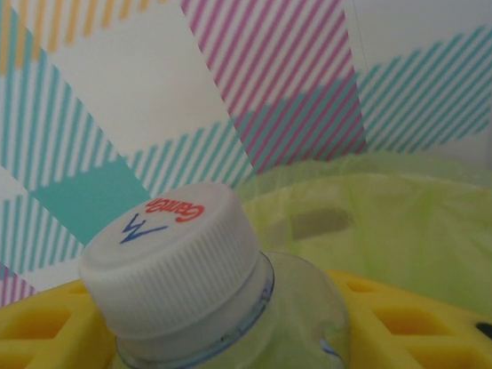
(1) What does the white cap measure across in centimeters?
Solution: 3.2
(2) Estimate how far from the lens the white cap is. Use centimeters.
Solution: 5.8
